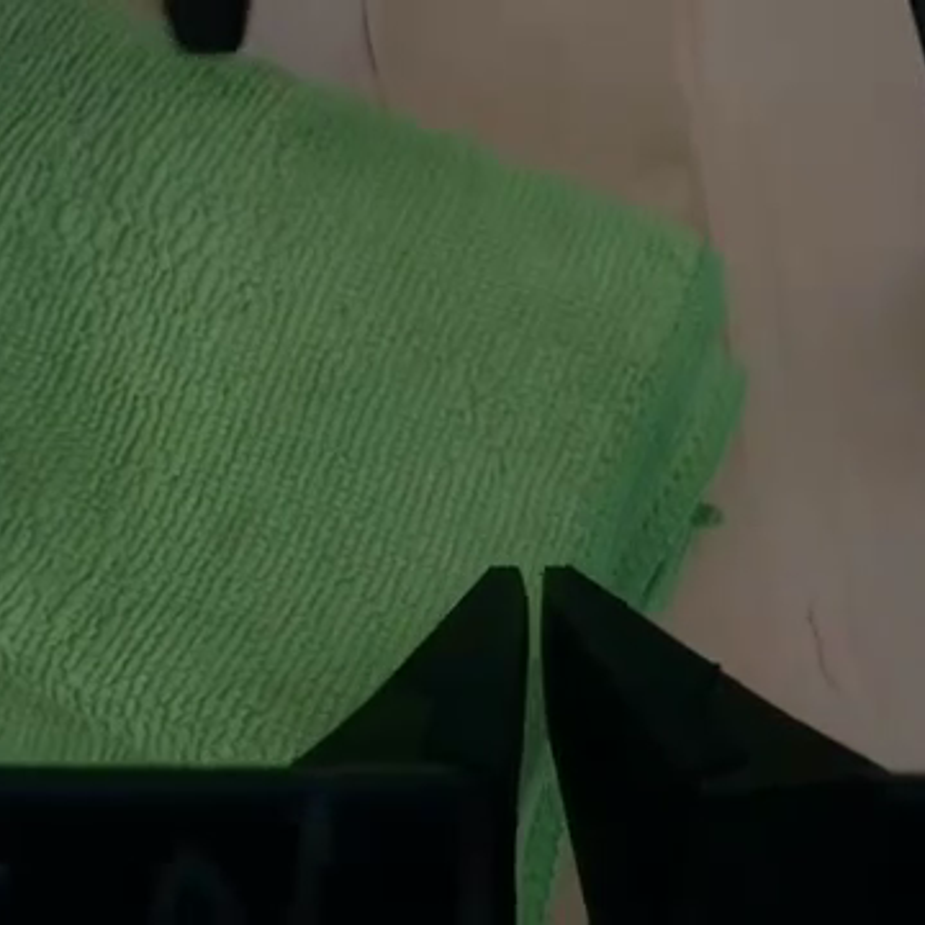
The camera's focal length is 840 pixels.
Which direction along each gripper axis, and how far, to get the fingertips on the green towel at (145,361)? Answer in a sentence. You'd move 6.5 centimeters to the left, 2.5 centimeters up and 4.1 centimeters forward.
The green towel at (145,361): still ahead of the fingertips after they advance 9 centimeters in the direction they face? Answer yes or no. no
